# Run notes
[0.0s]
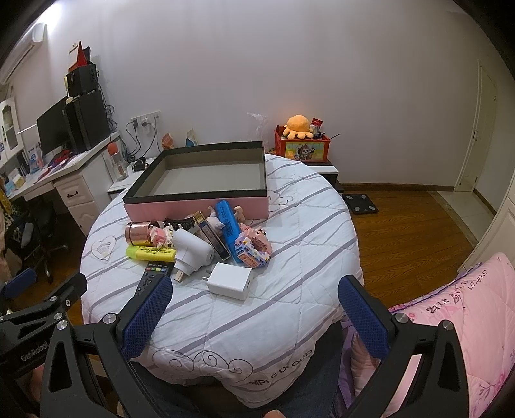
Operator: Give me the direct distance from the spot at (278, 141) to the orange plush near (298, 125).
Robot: It comes to 0.168 m.
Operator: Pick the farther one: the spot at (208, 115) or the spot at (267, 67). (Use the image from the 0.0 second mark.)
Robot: The spot at (208, 115), it's more distant.
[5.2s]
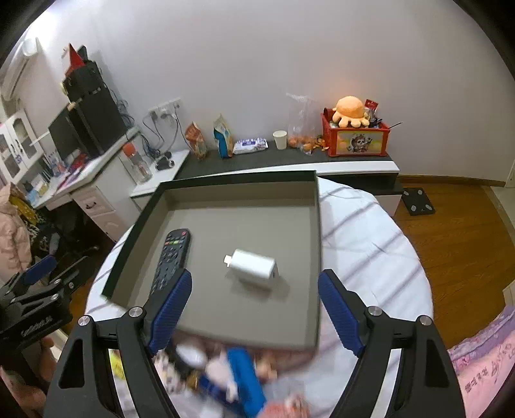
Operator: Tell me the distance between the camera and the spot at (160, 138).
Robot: Looks like 1.121 m.
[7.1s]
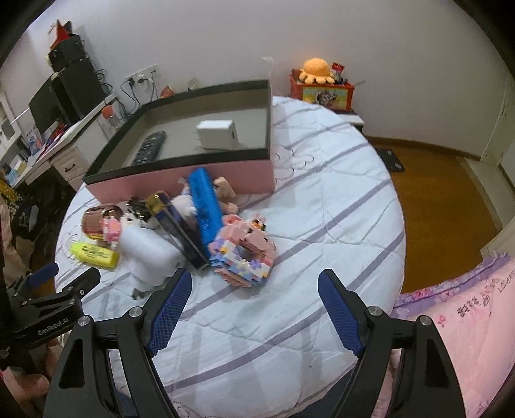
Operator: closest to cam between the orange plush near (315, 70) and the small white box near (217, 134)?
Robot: It's the small white box.
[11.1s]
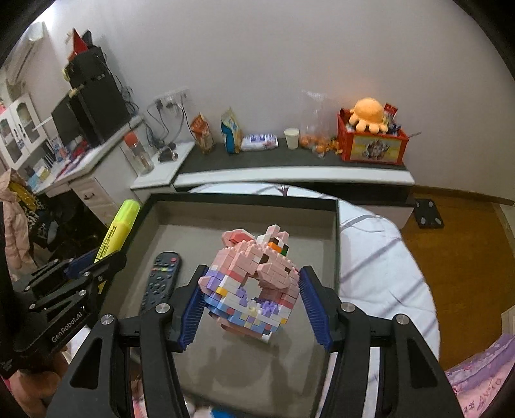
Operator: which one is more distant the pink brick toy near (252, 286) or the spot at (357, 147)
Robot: The spot at (357, 147) is further.
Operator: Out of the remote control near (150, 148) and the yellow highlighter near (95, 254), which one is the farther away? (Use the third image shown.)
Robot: The remote control, by depth.
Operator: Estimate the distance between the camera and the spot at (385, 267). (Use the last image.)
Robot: That's 0.204 m.
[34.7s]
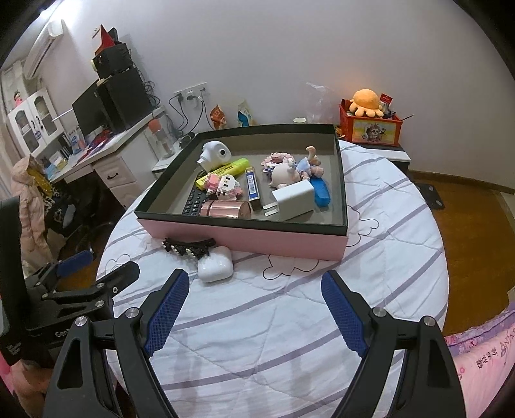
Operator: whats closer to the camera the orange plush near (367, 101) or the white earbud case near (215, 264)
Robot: The white earbud case is the nearer one.
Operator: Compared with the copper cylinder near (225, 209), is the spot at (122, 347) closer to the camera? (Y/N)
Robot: Y
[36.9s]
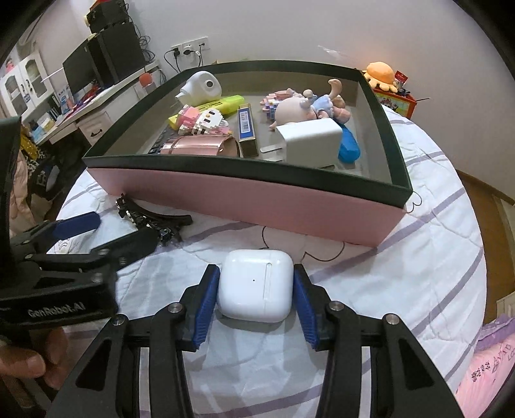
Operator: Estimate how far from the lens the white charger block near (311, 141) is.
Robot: Somewhere near 0.133 m.
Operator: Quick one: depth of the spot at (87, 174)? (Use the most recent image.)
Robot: Approximately 0.222 m.
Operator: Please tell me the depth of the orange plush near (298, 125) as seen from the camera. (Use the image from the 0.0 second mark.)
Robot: It's 1.082 m away.
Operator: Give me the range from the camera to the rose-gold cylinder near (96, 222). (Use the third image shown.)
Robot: Approximately 0.183 m.
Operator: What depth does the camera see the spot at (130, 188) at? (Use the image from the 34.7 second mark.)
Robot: 1.020 m, roughly.
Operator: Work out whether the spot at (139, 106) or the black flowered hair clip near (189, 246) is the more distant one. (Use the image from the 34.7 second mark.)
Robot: The spot at (139, 106) lies farther out.
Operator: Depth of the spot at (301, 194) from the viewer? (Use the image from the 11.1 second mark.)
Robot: Looks like 0.312 m.
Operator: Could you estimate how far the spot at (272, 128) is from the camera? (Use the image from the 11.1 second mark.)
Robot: About 0.998 m from the camera.
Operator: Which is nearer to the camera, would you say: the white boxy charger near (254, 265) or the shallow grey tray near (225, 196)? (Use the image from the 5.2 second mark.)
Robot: The white boxy charger, by the look of it.
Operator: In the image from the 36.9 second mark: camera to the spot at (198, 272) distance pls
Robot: Close to 0.130 m.
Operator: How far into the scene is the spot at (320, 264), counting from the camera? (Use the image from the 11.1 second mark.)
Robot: About 0.229 m.
